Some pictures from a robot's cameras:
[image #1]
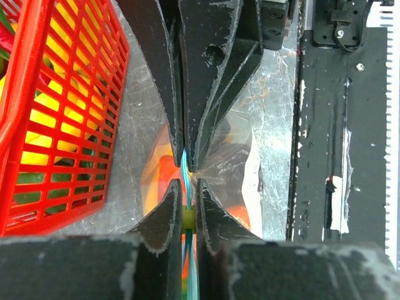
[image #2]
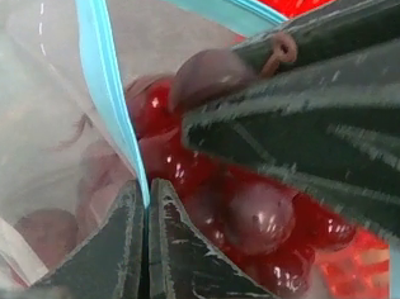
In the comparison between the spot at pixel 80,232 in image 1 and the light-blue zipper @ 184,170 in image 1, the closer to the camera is the light-blue zipper @ 184,170 in image 1.
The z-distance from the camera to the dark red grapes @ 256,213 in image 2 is 14 cm.
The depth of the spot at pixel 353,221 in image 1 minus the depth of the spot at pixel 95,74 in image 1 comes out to 5 cm.
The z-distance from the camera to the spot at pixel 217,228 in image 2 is 14 cm.
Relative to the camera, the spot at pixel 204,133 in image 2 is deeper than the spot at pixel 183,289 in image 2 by 4 cm.
